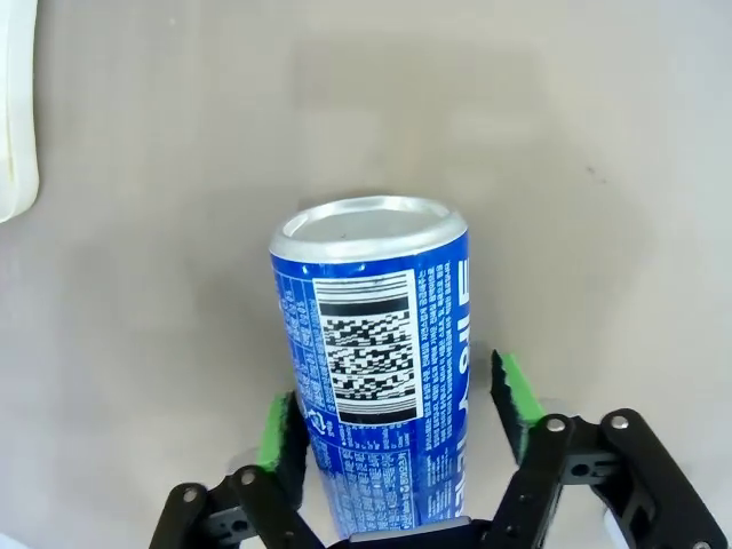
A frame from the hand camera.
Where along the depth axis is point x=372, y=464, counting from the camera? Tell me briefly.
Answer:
4.3 in.
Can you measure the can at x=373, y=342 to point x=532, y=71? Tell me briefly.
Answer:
It comes to 3.7 in.
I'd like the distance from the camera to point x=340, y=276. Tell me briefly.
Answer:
3.5 in, roughly.
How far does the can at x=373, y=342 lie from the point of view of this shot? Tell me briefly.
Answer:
Approximately 3.6 in.
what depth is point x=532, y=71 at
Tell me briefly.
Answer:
Around 4.3 in.
